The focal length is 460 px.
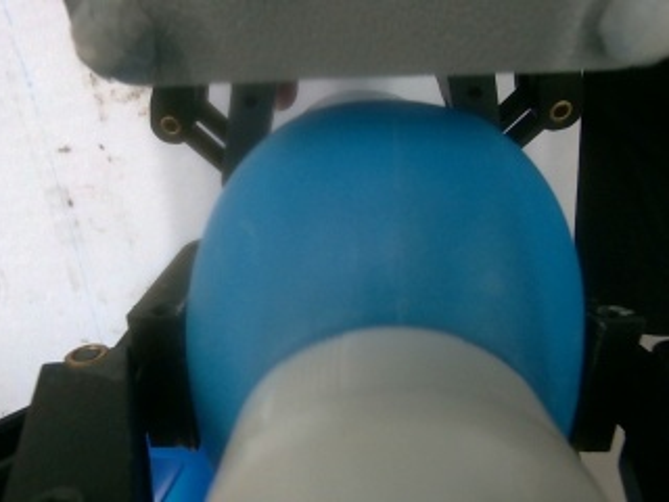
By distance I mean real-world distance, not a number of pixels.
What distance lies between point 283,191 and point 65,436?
4.5 cm

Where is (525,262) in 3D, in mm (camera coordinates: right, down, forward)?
(29, 2, 71)

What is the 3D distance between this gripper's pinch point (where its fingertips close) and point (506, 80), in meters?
0.17

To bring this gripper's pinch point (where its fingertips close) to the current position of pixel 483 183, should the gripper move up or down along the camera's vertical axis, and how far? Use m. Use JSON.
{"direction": "up", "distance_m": 0.018}

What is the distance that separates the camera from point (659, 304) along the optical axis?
1.190 feet

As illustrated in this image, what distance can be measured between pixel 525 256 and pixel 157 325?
2.41 inches

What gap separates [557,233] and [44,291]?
31.3cm

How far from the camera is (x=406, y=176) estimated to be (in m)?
0.07

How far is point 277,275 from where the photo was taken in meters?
0.07

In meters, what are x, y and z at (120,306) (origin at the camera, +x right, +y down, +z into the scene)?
(-0.139, 0.036, 0.288)

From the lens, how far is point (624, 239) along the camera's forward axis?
351mm

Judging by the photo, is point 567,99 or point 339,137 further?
point 567,99

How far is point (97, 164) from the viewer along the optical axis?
0.26 meters

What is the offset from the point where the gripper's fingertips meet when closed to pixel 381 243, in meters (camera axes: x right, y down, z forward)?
(0.001, -0.009, -0.047)

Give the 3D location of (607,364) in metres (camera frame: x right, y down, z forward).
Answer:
(0.047, 0.020, 0.079)

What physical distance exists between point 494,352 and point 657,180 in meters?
0.35

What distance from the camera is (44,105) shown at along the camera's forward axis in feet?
0.83

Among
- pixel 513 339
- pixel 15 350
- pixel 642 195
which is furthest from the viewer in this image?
pixel 642 195

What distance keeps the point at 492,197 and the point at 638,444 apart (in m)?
0.04

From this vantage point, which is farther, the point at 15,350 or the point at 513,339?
the point at 15,350

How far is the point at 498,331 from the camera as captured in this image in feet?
0.22

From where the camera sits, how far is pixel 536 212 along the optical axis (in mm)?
73

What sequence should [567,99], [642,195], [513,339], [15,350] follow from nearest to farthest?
1. [513,339]
2. [567,99]
3. [15,350]
4. [642,195]

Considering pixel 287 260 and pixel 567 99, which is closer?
pixel 287 260

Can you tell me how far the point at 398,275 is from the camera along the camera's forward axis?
0.217 ft

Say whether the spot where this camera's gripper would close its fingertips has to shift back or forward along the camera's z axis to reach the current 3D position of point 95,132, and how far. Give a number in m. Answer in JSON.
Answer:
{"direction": "forward", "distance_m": 0.143}

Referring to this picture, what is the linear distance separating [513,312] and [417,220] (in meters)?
0.02
